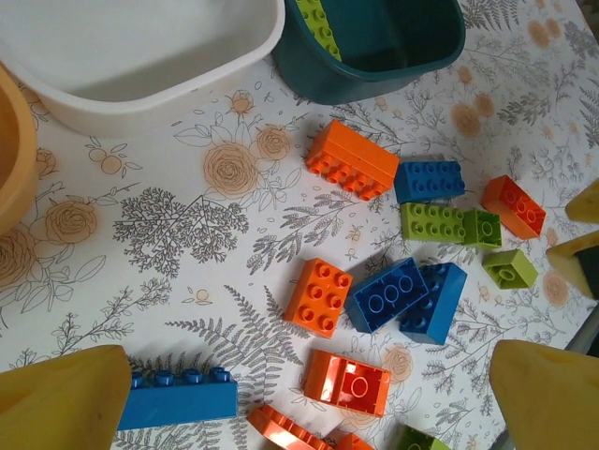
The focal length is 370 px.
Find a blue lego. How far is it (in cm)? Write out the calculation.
Position in the image: (169, 398)
Opposite edges: (176, 377), (178, 422)
Apparent size = sqrt((178 - 176)^2 + (422 - 377)^2) = 45 px
True size ≈ 2.4 cm
Distance = focal length * true size / apparent size = 370 * 2.4 / 45 = 19.7 cm
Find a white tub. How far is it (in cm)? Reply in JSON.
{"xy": [117, 67], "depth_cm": 24.4}
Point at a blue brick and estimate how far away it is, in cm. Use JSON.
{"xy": [386, 294], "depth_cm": 28.3}
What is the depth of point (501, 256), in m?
0.338
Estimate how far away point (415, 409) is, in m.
0.287
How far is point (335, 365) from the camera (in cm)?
24.8
